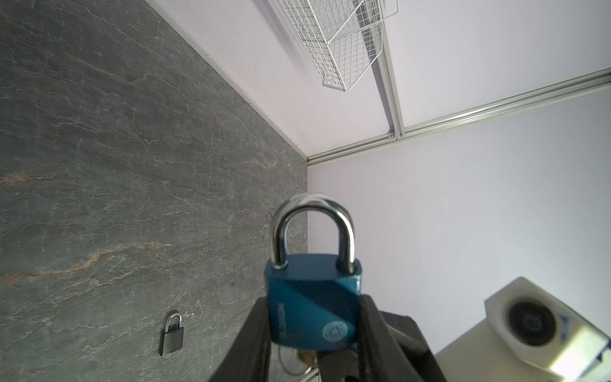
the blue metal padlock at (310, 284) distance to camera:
7.8 cm
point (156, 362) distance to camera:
32.2 cm
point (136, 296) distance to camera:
31.4 cm
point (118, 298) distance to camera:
29.5 cm
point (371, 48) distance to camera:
52.6 cm
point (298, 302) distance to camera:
8.0 cm
